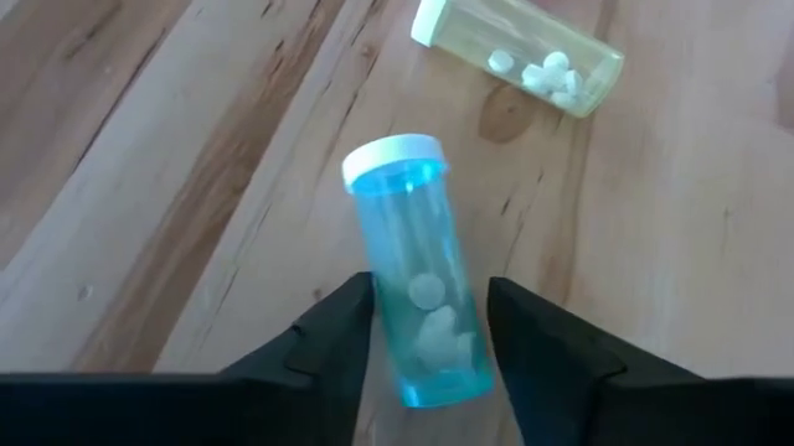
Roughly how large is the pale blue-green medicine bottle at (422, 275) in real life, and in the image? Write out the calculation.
Actual span ~ 6.4 cm
Edges: (387, 138), (455, 402)
Span in the image = sqrt((455 - 387)**2 + (402 - 138)**2) = 273 px
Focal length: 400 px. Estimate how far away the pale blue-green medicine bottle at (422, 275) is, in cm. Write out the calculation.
Distance = focal length * actual span / span in the image = 400 * 6.4 / 273 = 9.4 cm
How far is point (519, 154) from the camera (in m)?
0.13
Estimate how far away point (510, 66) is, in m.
0.13
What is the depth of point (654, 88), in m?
0.14
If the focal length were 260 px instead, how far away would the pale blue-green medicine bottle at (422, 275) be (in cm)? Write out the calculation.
Distance = focal length * actual span / span in the image = 260 * 6.4 / 273 = 6.1 cm
